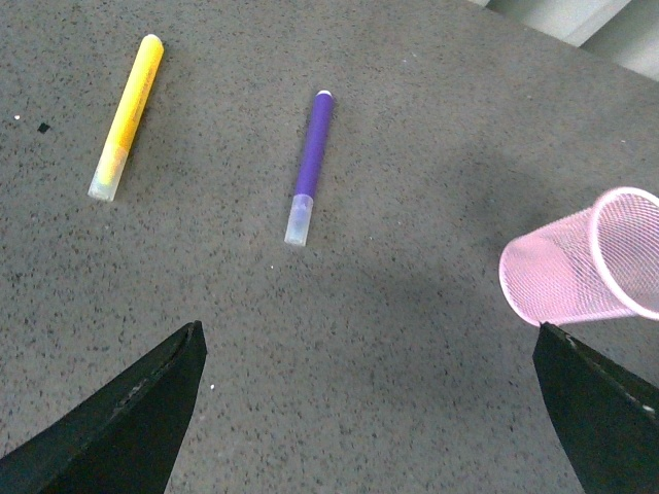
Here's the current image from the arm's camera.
Were the cup exchanged with an item placed at the very middle of the picture, in which direction, right or left, would the cup be carried?
Left.
Which vertical line of a 3x3 composition grid lies closer to the cup: right or left?
Right.
